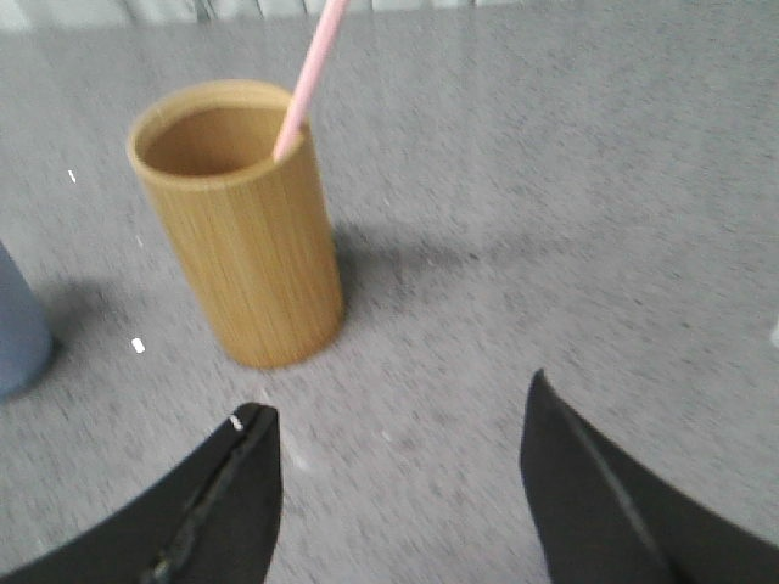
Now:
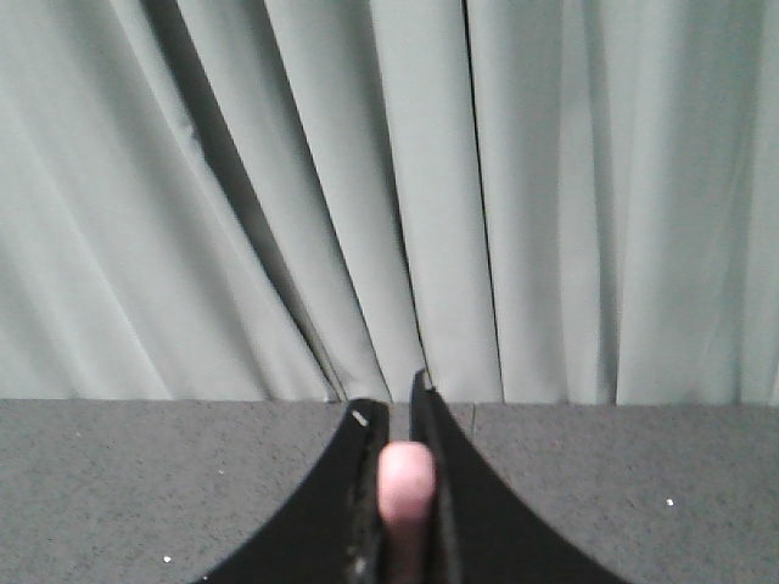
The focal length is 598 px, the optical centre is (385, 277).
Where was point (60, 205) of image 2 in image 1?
out of view
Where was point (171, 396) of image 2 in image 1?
[28, 21]
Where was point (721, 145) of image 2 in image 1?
out of view
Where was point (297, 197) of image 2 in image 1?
out of view
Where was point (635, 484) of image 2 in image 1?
[482, 53]
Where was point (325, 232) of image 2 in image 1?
out of view
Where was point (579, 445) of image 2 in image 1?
[438, 34]
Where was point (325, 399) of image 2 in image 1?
[194, 20]
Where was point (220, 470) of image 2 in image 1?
[89, 74]
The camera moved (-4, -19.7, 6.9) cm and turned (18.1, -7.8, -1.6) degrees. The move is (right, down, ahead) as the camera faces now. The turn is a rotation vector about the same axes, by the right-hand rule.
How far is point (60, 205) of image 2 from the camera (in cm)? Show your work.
In image 1: out of view, so can't triangulate
Depth by eye: about 59.5 cm
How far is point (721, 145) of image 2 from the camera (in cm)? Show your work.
In image 1: out of view, so can't triangulate
Depth by eye: about 46.4 cm
